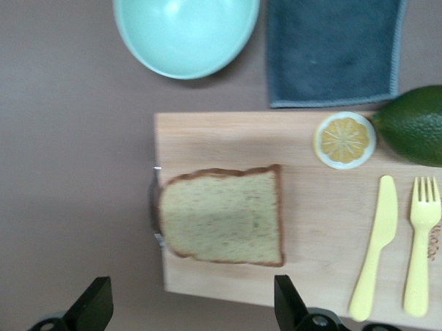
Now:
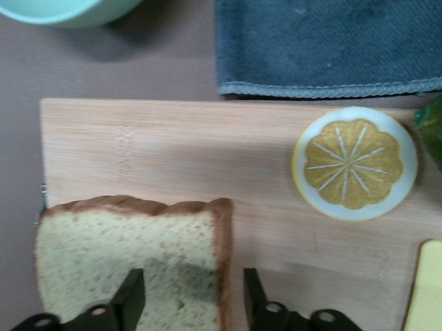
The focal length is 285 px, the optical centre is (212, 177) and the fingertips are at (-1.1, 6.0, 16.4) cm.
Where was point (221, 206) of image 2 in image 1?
[277, 168]
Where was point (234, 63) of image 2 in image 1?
[279, 90]
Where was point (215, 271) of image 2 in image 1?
[276, 203]
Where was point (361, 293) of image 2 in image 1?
[352, 207]
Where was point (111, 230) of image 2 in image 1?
[213, 187]
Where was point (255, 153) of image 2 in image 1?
[292, 138]
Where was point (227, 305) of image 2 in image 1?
[280, 222]
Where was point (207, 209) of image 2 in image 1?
[271, 169]
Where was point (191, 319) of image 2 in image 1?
[262, 232]
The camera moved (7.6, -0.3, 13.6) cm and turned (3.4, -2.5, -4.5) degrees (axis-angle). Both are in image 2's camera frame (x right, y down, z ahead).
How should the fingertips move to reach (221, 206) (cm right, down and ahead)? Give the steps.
Same point in image 1: (277, 168)
Lens distortion: small
With the camera's turn undone = (277, 168) rotated by (-3.4, 2.5, 4.5) degrees = (290, 191)
Shift in x = 290 - 221 = 69 px
Pixels from centre = 290 - 212 = 78 px
Depth = (focal length * move right - pixels from centre * move ahead) / shift = (285 * 7.6 - 78 * 13.6) / 69 = (2166 - 1060.8) / 69 = 1105.2 / 69 = 16.0 cm
Right of the camera = (x - centre x) * depth / focal length = (221 - 212) * 16.0 / 285 = 0.5 cm
Down from the camera = (y - centre y) * depth / focal length = (206 - 177) * 16.0 / 285 = 1.6 cm
Offset = (right, down, depth) - fingertips = (0.5, 1.6, 16.0) - (-1.1, 6.0, 16.4) = (1.6, -4.4, -0.4) cm
Would the fingertips close on that exact spot? no
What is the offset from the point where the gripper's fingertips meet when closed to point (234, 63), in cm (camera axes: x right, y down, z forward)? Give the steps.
Same point in image 1: (279, 90)
Lens distortion: small
With the camera's turn undone = (279, 90) rotated by (-3.4, 2.5, 4.5) degrees = (297, 113)
Shift in x = 297 - 234 = 63 px
Pixels from centre = 297 - 212 = 85 px
Depth = (focal length * move right - pixels from centre * move ahead) / shift = (285 * 7.6 - 85 * 13.6) / 63 = (2166 - 1156) / 63 = 1010 / 63 = 16.0 cm
Right of the camera = (x - centre x) * depth / focal length = (234 - 212) * 16.0 / 285 = 1.2 cm
Down from the camera = (y - centre y) * depth / focal length = (63 - 177) * 16.0 / 285 = -6.4 cm
Offset = (right, down, depth) - fingertips = (1.2, -6.4, 16.0) - (-1.1, 6.0, 16.4) = (2.3, -12.4, -0.4) cm
Would the fingertips close on that exact spot? no
